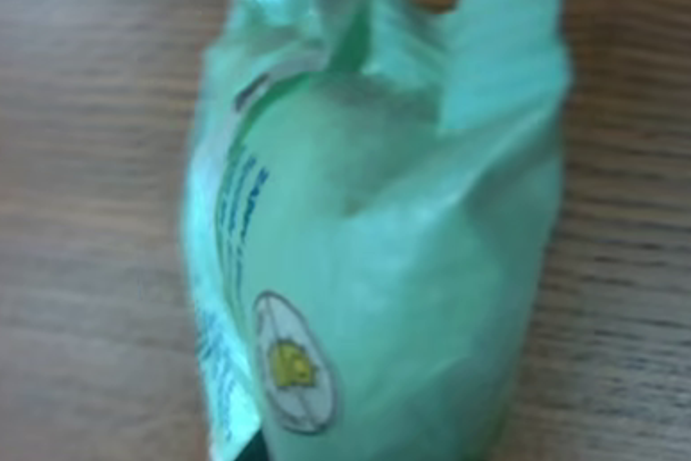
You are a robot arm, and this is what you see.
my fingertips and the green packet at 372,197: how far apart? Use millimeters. 51 mm.
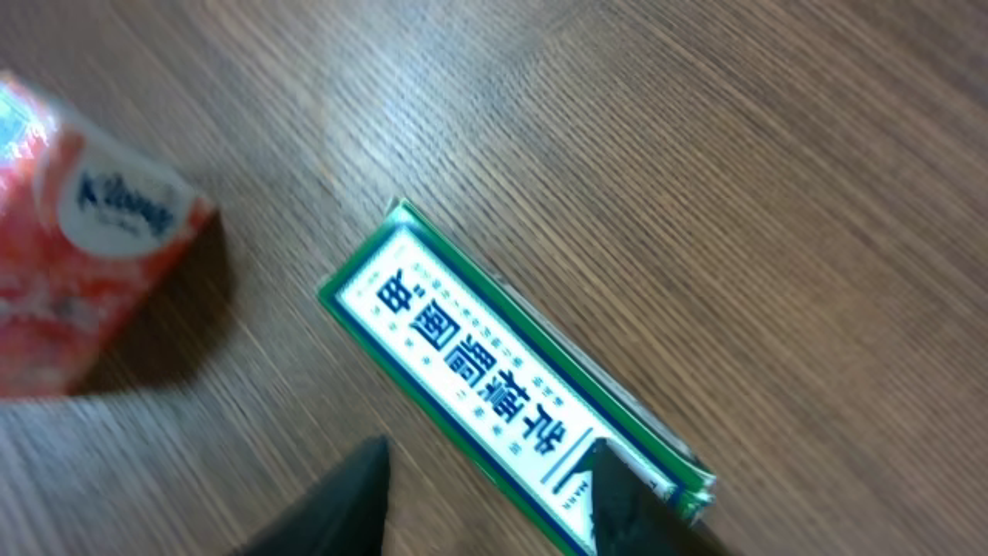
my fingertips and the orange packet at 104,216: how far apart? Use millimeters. 108 mm.
